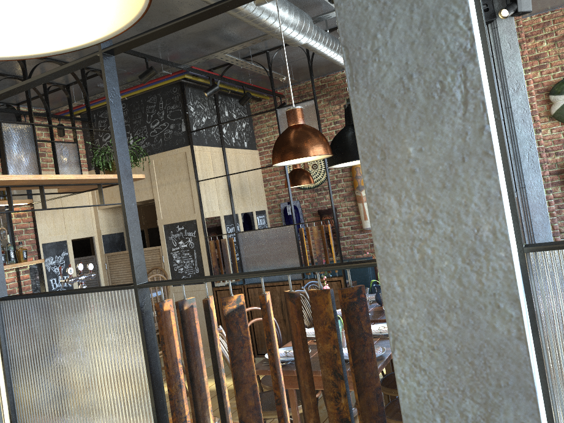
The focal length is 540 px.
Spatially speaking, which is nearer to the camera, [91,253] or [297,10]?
[297,10]

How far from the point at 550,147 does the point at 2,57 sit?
6605 mm

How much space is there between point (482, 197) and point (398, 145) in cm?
17

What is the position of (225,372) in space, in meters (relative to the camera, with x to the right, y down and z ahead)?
(-0.59, 1.69, 5.66)

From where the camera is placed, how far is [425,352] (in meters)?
1.02

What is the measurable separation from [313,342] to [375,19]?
8.88ft

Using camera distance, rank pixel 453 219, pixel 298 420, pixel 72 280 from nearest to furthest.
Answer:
pixel 453 219 → pixel 298 420 → pixel 72 280

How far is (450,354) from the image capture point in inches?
39.4

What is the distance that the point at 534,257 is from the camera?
3.50ft

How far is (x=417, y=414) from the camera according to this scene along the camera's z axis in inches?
40.7

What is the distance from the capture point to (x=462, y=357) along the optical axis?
99cm

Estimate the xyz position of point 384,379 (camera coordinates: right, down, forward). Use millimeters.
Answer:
(627, 1035, 3430)

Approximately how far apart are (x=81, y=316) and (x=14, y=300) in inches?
11.9

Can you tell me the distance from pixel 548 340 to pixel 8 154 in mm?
4278

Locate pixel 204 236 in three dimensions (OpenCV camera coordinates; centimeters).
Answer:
(-91, 30, 628)

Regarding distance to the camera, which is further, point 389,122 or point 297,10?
point 297,10

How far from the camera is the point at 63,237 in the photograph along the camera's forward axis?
6.46 meters

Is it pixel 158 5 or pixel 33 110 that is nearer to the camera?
pixel 158 5

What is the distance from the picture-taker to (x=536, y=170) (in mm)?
5099

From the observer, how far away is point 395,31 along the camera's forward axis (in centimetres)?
100

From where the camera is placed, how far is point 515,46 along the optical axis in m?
5.10

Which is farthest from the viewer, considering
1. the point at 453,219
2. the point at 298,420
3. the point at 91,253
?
the point at 91,253

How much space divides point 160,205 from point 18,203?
1645mm
